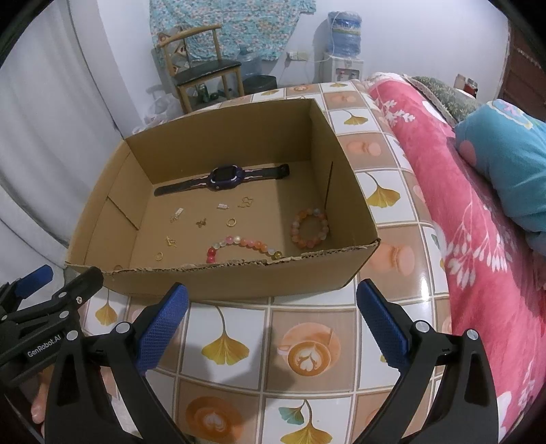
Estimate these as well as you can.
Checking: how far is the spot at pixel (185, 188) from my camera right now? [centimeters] Looks like 32.4 cm.
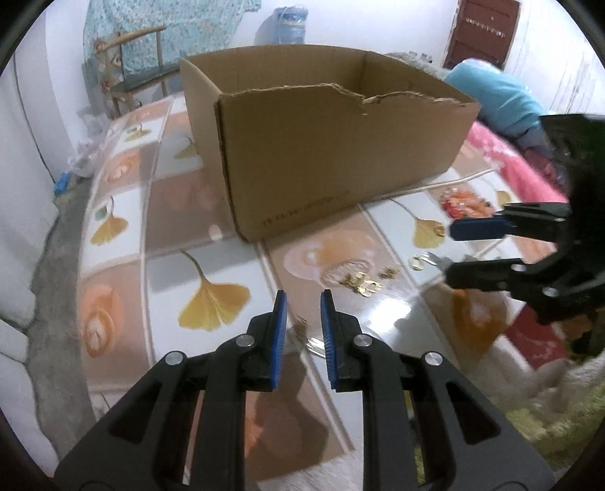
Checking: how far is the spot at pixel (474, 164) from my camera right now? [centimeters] Looks like 29.0 cm.
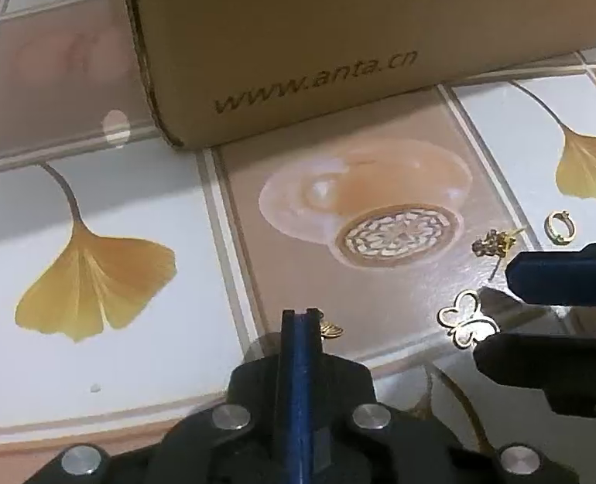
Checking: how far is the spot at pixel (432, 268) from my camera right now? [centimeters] Looks like 14.7 cm.
